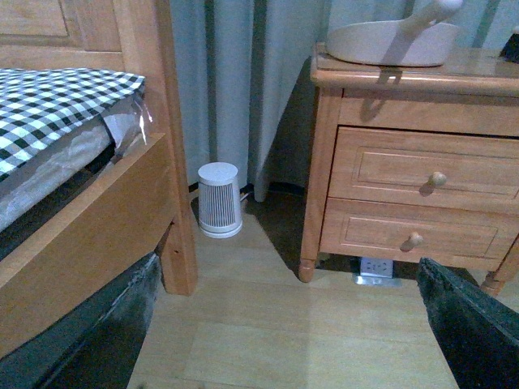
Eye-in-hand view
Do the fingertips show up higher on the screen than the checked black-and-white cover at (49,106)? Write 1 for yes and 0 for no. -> 0
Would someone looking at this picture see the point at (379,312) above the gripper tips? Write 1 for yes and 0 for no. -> 0
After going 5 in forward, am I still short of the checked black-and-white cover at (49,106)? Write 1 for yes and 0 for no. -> 1
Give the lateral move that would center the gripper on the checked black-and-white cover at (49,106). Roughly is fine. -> left: 9 in
